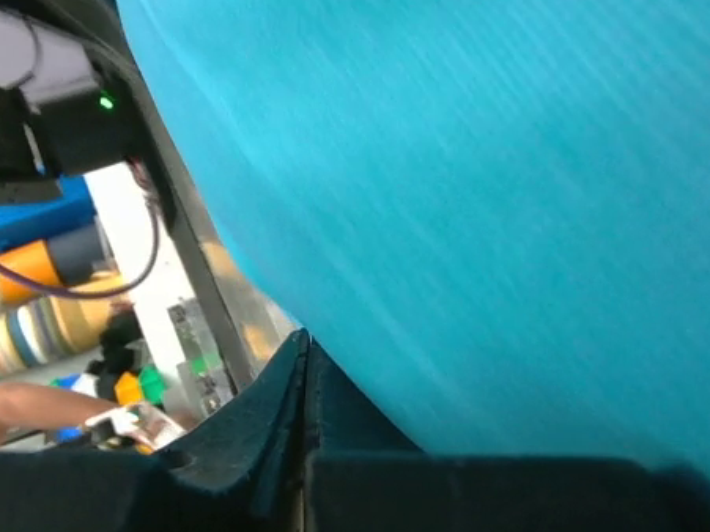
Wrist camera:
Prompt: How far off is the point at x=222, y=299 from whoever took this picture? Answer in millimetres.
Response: about 402mm

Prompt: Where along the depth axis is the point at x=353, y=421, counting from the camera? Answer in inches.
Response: about 3.6in

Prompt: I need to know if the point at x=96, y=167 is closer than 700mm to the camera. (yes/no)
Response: yes

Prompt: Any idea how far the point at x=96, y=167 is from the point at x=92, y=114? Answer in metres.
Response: about 0.042m

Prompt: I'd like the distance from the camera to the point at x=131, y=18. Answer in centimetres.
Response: about 16.2cm

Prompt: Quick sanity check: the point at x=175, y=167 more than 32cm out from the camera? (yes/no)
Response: yes

